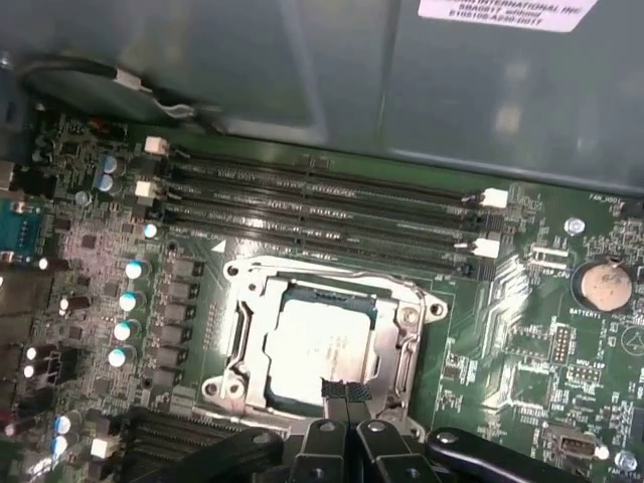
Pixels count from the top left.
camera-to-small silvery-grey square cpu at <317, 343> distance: 17.6 centimeters
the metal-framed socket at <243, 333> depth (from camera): 18.2 centimeters
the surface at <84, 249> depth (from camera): 19.7 centimeters
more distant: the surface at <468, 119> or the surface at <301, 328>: the surface at <301, 328>
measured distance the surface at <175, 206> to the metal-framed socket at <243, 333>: 6.8 centimeters
